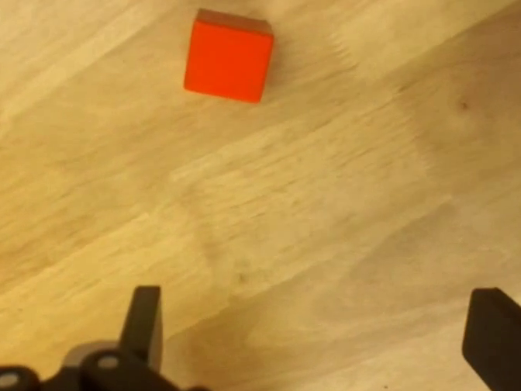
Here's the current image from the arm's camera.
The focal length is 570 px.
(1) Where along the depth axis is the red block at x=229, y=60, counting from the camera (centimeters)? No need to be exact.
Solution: around 23 cm
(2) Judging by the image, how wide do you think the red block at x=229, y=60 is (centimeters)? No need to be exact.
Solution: around 3 cm
